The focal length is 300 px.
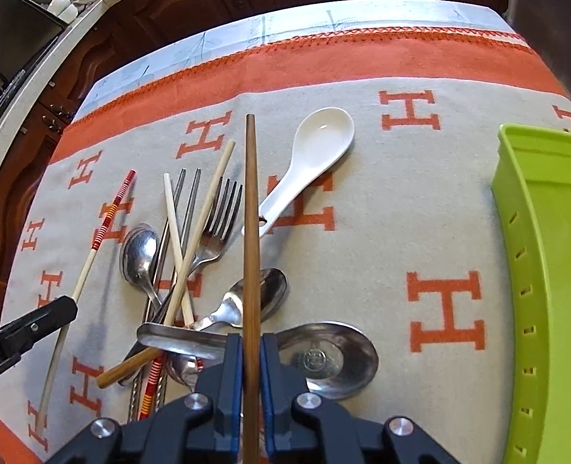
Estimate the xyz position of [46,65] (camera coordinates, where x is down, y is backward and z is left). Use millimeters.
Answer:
(-362, -398, 463)

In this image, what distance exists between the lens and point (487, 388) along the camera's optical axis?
0.399 ft

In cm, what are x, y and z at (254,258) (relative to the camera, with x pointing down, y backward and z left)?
(1.1, -12.7, 1.3)

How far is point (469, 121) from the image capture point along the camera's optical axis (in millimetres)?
190

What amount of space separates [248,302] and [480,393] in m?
0.136

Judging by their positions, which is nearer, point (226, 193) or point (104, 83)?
point (226, 193)

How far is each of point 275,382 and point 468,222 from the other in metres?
0.150

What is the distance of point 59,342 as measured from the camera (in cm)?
16.3

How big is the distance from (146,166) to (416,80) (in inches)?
10.13

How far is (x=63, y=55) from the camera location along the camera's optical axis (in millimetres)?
439

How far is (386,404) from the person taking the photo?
13.5cm

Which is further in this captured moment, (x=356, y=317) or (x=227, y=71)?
(x=227, y=71)

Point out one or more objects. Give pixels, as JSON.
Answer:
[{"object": "green tray", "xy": [544, 200]}]

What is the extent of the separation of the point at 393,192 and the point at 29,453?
429mm

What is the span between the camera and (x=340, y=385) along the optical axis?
0.144 metres

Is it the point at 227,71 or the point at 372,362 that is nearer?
the point at 372,362

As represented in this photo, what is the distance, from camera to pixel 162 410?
0.221 ft

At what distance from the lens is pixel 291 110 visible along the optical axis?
236 millimetres
